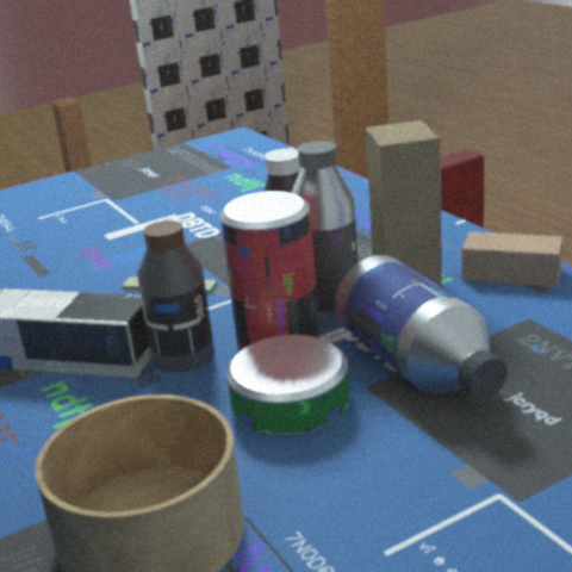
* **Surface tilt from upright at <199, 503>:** 0°
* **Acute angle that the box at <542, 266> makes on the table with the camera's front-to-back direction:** 68°
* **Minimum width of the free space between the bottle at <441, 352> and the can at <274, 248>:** 0.5 in
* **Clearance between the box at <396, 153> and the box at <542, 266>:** 0.9 in
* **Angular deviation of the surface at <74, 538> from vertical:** 0°
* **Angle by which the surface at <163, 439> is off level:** 90°
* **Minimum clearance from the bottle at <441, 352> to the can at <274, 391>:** 1.0 in
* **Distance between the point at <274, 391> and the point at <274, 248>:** 4.2 in
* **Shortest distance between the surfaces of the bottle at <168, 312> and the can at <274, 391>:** 1.9 in
